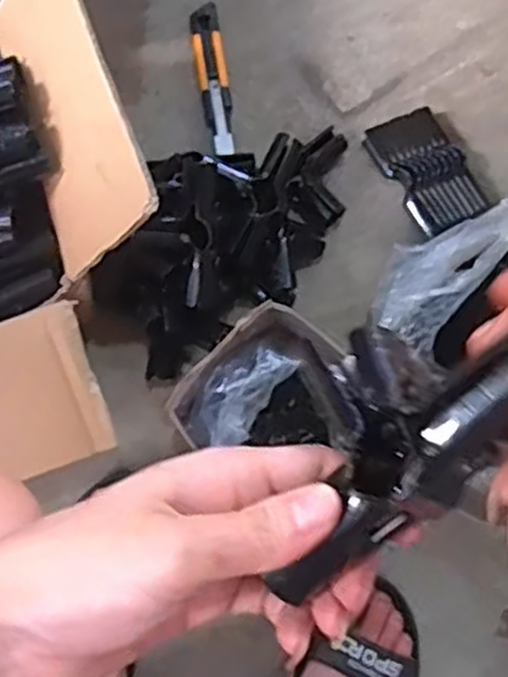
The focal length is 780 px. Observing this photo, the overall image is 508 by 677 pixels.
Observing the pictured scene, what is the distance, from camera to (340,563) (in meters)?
0.291

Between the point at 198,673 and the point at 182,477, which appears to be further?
the point at 198,673

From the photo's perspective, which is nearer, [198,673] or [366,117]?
[198,673]

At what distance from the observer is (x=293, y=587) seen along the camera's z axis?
0.966 feet

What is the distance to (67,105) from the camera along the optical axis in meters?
0.632

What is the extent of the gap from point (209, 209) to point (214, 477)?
0.443m

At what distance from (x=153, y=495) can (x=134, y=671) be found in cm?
51.8

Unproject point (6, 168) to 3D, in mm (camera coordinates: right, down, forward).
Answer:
(-201, -140, 633)

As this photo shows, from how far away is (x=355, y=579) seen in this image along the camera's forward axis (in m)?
0.291

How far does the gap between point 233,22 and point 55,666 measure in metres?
0.727

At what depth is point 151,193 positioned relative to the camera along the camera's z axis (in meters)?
0.577

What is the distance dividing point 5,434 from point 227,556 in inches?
17.95

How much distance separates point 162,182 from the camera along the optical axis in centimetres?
74.8

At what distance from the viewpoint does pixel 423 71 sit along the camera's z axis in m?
0.829

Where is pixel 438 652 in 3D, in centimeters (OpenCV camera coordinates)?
(16.9, 28.6, 72.9)

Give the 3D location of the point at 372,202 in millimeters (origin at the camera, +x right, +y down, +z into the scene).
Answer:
(125, -144, 807)

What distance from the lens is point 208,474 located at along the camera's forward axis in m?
0.283

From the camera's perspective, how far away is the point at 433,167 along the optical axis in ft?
2.566

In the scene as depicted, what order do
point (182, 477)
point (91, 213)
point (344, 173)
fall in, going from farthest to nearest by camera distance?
1. point (344, 173)
2. point (91, 213)
3. point (182, 477)

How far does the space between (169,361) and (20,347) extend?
151mm

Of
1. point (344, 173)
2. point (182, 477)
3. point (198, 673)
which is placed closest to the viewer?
point (182, 477)

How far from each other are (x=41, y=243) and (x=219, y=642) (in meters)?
0.394
